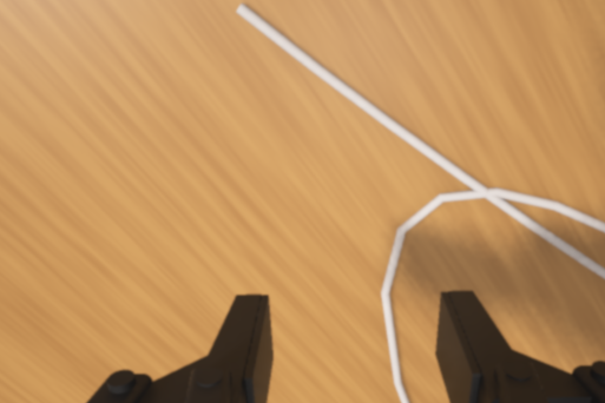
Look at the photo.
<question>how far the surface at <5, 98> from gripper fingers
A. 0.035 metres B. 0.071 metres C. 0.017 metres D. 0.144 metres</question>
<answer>D</answer>
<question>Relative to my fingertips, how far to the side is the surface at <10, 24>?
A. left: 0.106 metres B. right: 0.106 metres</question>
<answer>A</answer>
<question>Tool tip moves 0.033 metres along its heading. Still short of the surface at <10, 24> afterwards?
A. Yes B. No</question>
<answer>A</answer>
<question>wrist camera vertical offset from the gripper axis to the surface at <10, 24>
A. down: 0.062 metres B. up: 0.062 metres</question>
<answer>B</answer>
